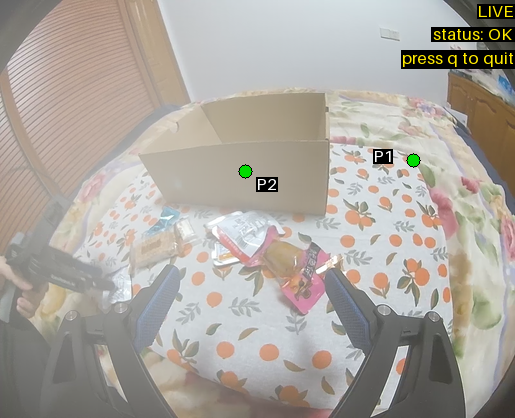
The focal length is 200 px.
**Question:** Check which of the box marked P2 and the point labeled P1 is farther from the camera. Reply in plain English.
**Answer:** For the box marked P2 versus the point labeled P1, the deeper object is the point labeled P1.

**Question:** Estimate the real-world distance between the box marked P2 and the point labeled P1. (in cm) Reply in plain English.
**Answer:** The segment joining the box marked P2 and the point labeled P1 has a length of 37.5 centimetres.

